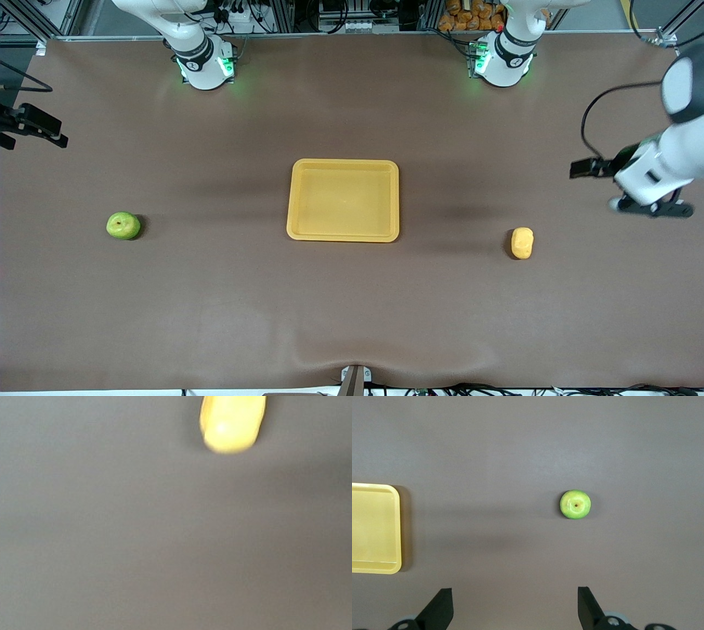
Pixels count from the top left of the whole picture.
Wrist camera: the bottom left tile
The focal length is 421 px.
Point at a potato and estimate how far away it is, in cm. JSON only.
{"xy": [233, 401], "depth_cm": 36.3}
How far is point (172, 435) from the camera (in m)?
0.431
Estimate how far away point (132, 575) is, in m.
0.489
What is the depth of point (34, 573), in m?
0.489
